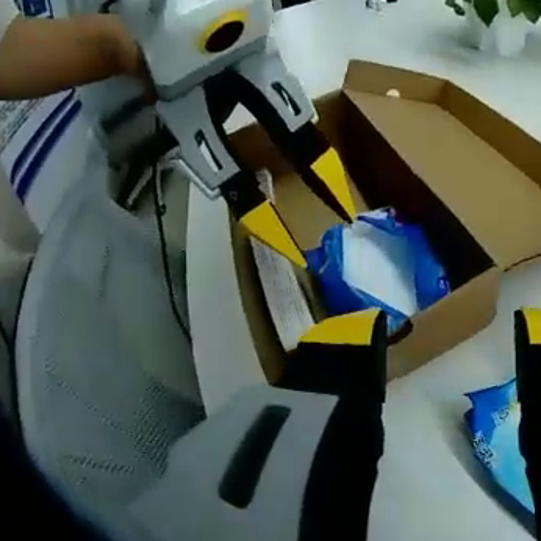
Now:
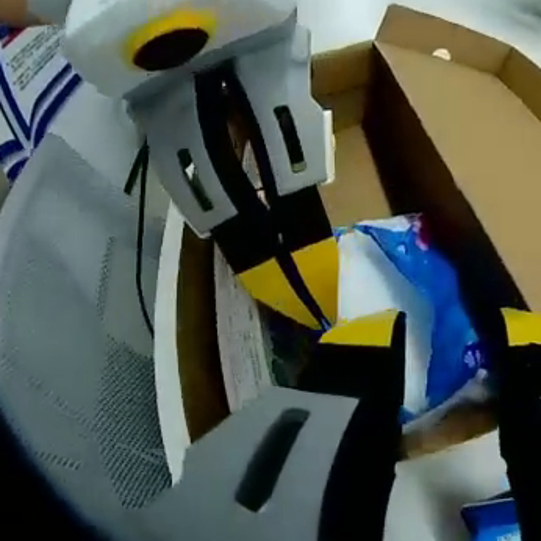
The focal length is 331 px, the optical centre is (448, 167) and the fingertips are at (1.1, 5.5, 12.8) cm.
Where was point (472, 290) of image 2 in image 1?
[438, 242]
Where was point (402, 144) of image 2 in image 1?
[373, 159]
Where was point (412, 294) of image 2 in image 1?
[397, 251]
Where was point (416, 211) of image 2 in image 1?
[389, 204]
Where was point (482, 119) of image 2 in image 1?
[428, 136]
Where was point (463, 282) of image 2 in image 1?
[431, 239]
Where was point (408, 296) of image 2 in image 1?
[395, 253]
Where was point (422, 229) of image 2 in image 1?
[397, 214]
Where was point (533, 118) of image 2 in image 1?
[469, 131]
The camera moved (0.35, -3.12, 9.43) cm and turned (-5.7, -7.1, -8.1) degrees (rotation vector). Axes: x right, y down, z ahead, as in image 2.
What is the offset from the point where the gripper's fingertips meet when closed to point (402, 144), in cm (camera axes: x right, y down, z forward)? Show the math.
In image 1: (373, 159)
Lens distortion: small
Without the rotation = (373, 159) rotated by (5.7, 7.1, 8.1) degrees = (419, 119)
Parallax in y = 119 - 144 = -25 px
Pixels from centre = 119 - 167 = -48 px
Depth = (focal length × move down - pixels from centre × move ahead) / parallax = (331 × (-3.12) - (-48) × 9.43) / (-25) = (-1032.72 - (-452.64)) / (-25) = -580.08 / (-25) = 23.2 cm
Right of the camera = (x - centre x) × depth / focal length = (402 - 448) × 23.2 / 331 = -3.2 cm
Down from the camera = (y - centre y) × depth / focal length = (144 - 167) × 23.2 / 331 = -1.6 cm
Offset = (right, down, depth) - fingertips = (-3.2, -1.6, 23.2) - (1.1, 5.5, 12.8) = (-4.3, -7.1, 10.4) cm
Would the fingertips close on that exact spot? no
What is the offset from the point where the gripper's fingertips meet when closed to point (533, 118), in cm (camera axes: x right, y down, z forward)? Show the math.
In image 1: (469, 131)
Lens distortion: too large to triangulate
Estimated depth ≈ 30.2 cm
Right of the camera ≈ 8.1 cm
Down from the camera ≈ -4.7 cm
Offset = (right, down, depth) - fingertips = (8.1, -4.7, 30.2) - (1.1, 5.5, 12.8) = (7.0, -10.2, 17.4) cm
Would the fingertips close on that exact spot? no
